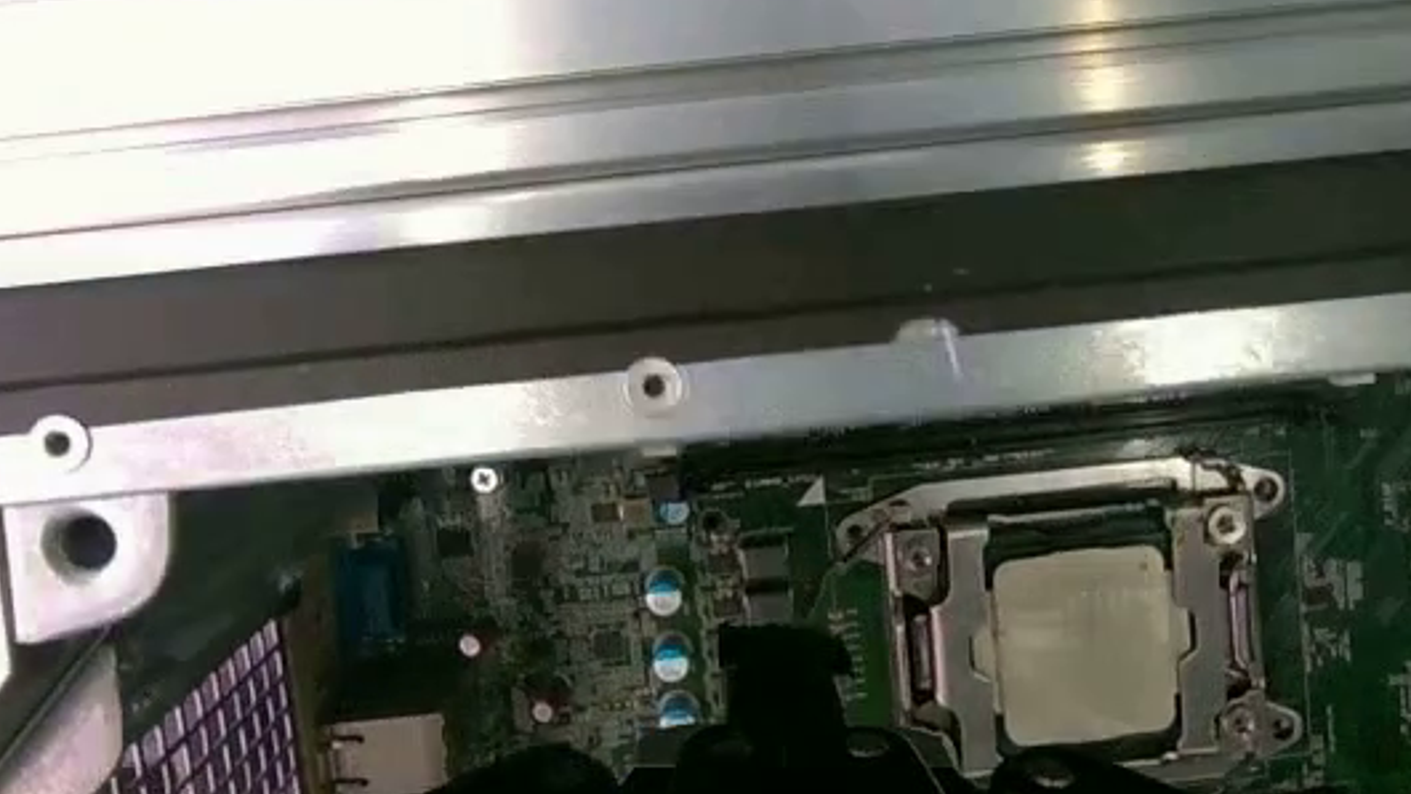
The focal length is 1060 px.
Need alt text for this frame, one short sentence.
Wrist-camera view of a CPU in its socket on a green circuit board, below a metal rail.
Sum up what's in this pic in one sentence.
A close view of a green motherboard with a CPU clamped in a metal socket frame, blue-and-silver capacitors to its left, shiny metal rails across the top, and part of a black gripper at the bottom edge.
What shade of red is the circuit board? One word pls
Green
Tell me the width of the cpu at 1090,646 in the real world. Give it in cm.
The physical width of the cpu at 1090,646 comes out to 4.5 cm.
